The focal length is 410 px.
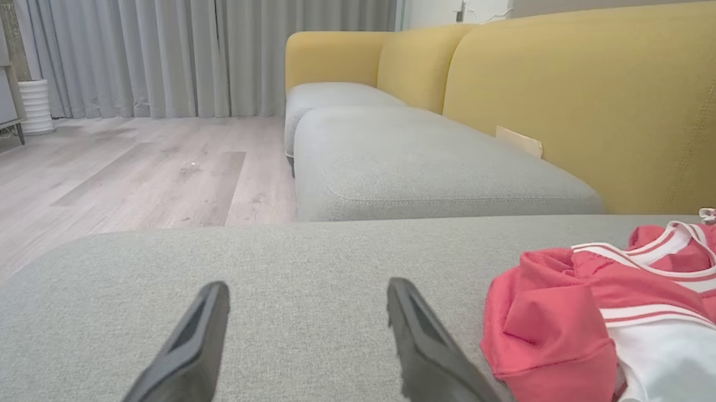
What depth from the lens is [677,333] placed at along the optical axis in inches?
9.51

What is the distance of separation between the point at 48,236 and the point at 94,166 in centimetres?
94.5

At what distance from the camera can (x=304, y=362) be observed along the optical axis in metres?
0.273

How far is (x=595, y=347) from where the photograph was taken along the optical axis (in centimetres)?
22.8

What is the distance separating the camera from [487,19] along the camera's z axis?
216.0 centimetres

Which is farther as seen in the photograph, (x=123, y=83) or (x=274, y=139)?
(x=123, y=83)

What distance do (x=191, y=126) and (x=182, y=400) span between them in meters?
3.525

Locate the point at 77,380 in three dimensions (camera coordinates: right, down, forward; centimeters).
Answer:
(-19.1, 12.1, 24.2)

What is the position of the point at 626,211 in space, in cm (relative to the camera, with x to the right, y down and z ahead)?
(52.1, 2.4, 85.6)

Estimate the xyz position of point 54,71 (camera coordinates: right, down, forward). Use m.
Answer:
(-2.654, -1.160, 3.409)

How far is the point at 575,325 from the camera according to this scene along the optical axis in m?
0.232

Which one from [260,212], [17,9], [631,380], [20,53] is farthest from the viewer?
[17,9]

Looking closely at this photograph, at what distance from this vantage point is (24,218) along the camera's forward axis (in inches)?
54.99

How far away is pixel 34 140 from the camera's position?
8.589 feet

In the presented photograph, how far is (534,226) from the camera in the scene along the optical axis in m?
0.534

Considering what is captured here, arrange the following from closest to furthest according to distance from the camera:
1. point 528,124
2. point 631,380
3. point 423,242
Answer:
point 631,380 → point 423,242 → point 528,124

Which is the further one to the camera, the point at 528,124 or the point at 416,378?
the point at 528,124

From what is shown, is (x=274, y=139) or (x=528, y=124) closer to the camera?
(x=528, y=124)

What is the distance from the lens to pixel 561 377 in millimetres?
222

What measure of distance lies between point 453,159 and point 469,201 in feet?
0.506

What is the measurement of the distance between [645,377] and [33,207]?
1940mm

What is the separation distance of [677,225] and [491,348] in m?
0.258

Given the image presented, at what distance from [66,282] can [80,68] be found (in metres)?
3.952
